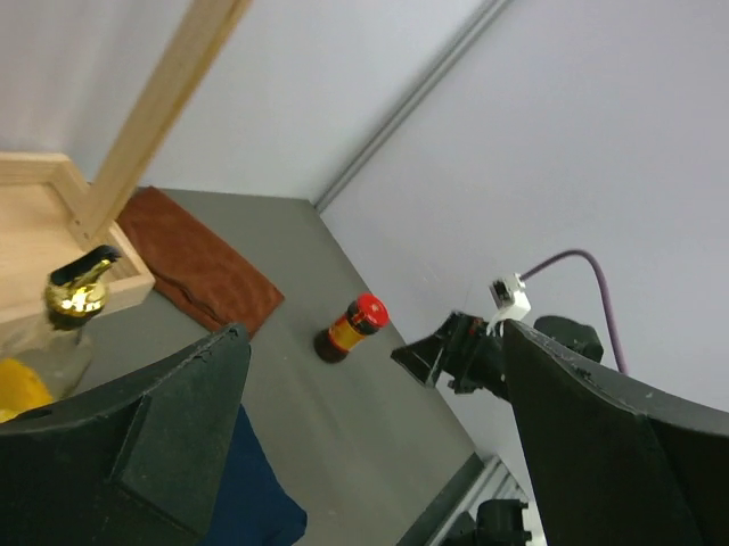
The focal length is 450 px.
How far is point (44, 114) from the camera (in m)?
0.571
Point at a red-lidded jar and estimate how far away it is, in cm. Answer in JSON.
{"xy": [366, 317], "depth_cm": 73.2}
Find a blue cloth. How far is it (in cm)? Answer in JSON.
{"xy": [254, 514], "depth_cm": 48.7}
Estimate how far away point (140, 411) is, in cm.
8.3
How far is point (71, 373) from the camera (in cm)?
32.0
